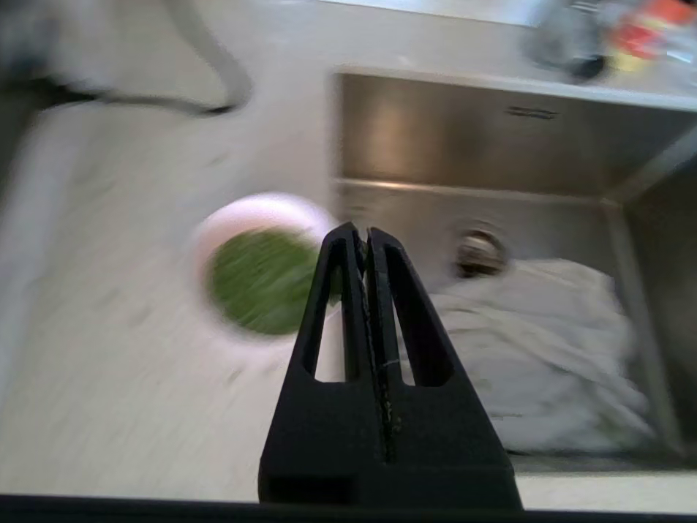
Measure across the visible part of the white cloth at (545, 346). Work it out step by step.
Physical size ≈ 24.4 cm
Opposite edges: (511, 265), (590, 451)
Size in the image = sqrt((590 - 511)^2 + (451 - 265)^2) = 202 px
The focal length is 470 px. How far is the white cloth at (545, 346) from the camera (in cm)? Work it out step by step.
Depth = focal length * physical size / size in the image = 470 * 24.4 / 202 = 56.8 cm
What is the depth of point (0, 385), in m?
0.367
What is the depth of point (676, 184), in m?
0.628
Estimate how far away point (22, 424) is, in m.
0.360
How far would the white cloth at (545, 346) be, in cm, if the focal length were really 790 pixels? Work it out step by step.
Depth = focal length * physical size / size in the image = 790 * 24.4 / 202 = 95.4 cm
